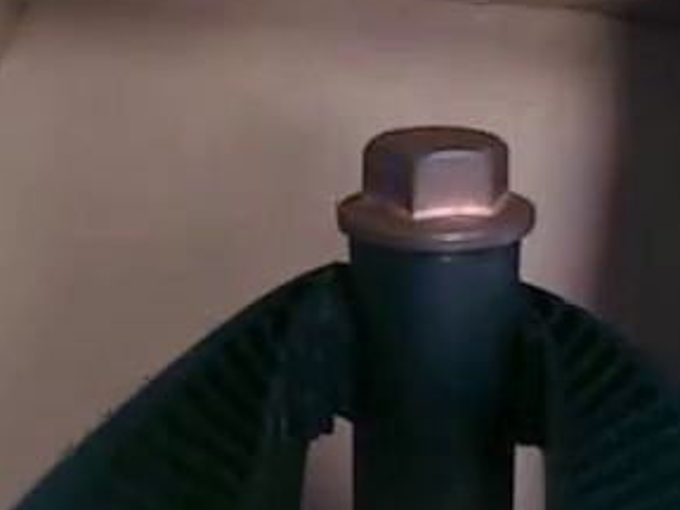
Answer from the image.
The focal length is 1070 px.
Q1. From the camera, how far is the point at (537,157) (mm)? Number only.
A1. 193

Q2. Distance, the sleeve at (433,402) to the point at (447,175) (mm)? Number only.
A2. 26

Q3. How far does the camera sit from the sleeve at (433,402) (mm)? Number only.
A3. 122

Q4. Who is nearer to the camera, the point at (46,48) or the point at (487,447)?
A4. point at (487,447)

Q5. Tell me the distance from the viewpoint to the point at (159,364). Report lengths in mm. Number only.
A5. 198

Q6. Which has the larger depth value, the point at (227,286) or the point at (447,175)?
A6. point at (227,286)

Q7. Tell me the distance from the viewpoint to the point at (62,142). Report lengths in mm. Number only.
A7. 215

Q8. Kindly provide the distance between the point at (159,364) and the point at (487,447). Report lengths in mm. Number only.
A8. 88

